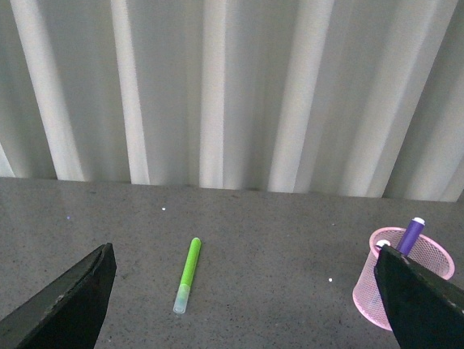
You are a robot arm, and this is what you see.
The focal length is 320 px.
how far the purple pen from gripper fingers
(A) 26.9 cm
(B) 18.3 cm
Answer:
A
